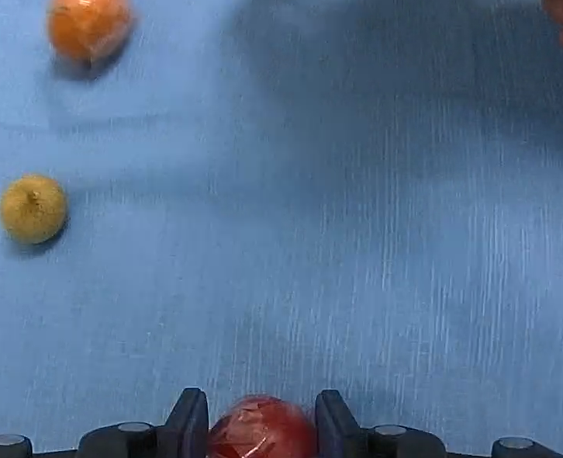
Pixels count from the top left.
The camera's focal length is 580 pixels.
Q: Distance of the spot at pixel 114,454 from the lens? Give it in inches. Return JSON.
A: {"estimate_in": 3.5}
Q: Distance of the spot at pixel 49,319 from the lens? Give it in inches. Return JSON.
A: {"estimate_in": 7.2}
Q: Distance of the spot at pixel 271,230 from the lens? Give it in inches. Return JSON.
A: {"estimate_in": 7.0}
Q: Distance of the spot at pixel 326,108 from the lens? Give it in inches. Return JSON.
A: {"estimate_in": 7.5}
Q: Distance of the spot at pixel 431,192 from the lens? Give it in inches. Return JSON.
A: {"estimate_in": 6.8}
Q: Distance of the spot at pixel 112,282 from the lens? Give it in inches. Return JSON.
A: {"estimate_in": 7.2}
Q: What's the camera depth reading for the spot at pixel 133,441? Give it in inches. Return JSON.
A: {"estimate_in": 3.9}
